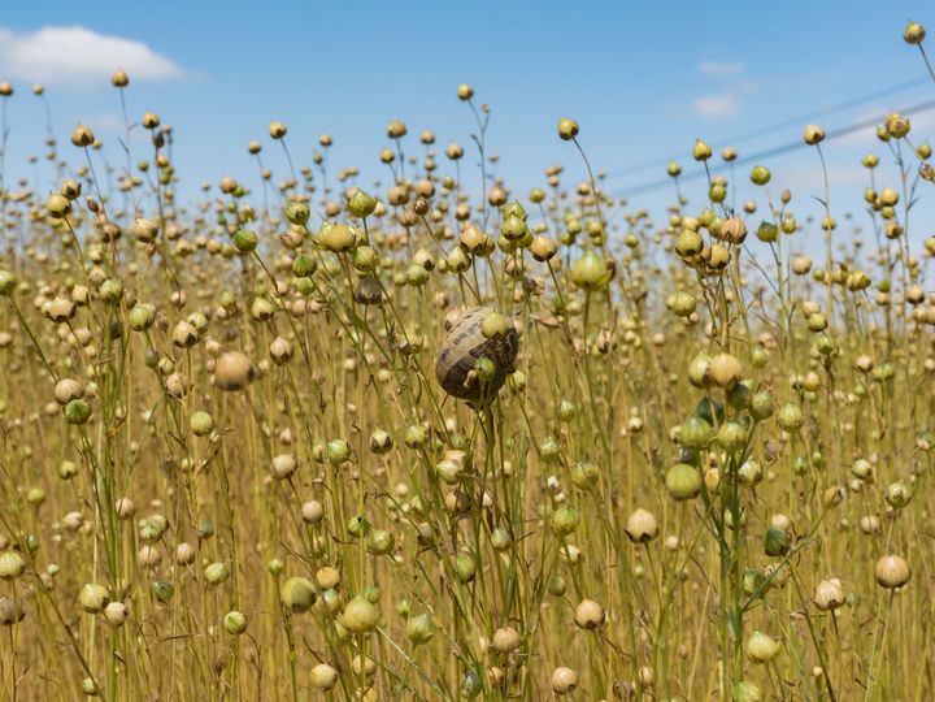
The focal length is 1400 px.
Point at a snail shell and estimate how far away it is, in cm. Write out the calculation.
Location: (469, 355)
Edge pixels: (466, 399), (483, 307)
Apparent size = sqrt((483 - 466)**2 + (399 - 307)**2) = 94 px
Physical size ~ 2.8 cm
Depth = focal length * physical size / apparent size = 1400 * 2.8 / 94 = 41.7 cm
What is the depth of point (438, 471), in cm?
41.4
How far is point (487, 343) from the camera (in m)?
0.41
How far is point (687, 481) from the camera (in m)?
0.36
